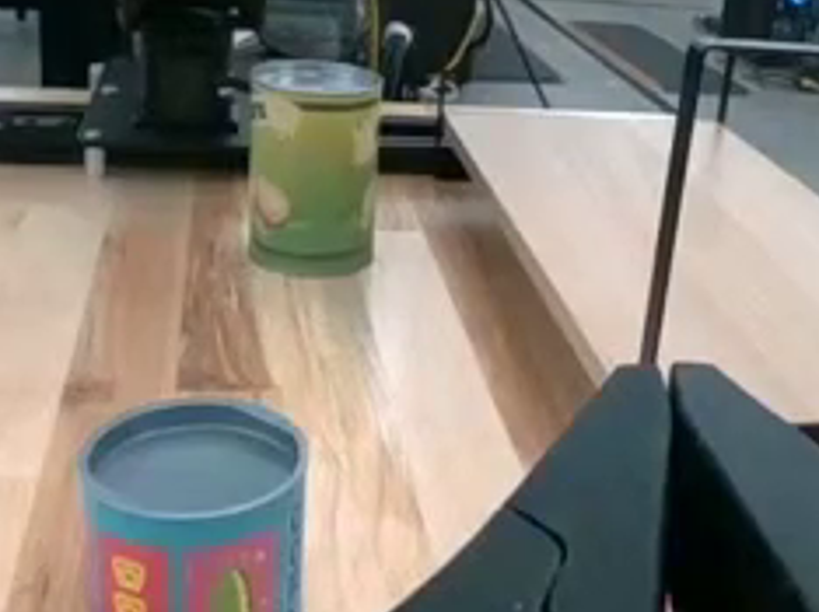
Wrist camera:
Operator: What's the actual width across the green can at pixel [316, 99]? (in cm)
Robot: About 6.4cm.
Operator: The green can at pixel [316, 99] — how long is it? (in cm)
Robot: About 11.1cm.
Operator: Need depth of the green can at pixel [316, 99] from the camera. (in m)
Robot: About 0.565m.
